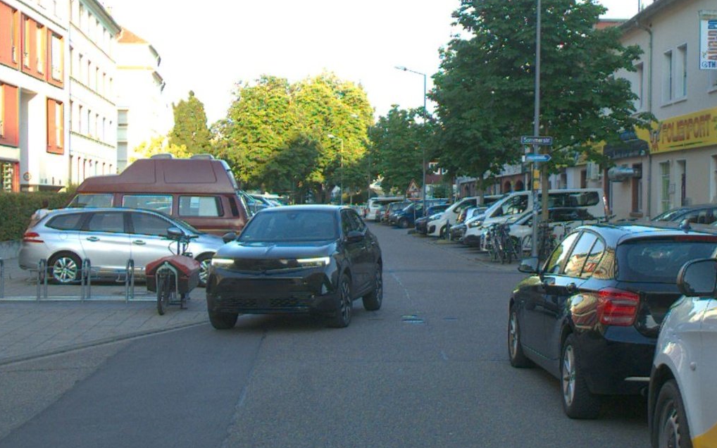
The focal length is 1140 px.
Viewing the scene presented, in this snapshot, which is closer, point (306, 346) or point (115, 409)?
point (115, 409)

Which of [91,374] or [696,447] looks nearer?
[696,447]

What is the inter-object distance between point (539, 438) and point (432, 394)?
1858 millimetres

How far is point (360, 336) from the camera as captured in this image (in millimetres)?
13551

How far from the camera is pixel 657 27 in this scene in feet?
128

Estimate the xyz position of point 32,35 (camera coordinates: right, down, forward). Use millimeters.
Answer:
(-16434, -9022, 57384)

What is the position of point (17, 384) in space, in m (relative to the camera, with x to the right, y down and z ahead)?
(-3.21, 1.44, 10.81)

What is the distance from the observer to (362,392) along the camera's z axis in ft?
31.4

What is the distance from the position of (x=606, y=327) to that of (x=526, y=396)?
5.51 feet

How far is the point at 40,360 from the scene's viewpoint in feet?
41.3

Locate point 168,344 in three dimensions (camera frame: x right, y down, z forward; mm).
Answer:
(-2212, 1344, 13332)

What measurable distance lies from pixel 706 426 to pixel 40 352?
923cm

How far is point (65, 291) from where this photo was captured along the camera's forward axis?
20293mm

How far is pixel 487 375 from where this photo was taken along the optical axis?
34.5 feet

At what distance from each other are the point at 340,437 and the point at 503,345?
5.12 meters

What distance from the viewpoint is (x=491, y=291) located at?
67.7 ft

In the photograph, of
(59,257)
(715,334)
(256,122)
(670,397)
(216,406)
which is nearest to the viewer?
(715,334)

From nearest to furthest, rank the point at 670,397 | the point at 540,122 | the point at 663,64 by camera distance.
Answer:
the point at 670,397 → the point at 540,122 → the point at 663,64

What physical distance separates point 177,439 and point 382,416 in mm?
1655

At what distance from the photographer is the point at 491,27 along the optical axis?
32.0 meters

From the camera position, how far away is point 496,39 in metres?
33.9

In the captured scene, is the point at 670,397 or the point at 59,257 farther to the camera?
the point at 59,257

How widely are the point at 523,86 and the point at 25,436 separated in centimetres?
2526
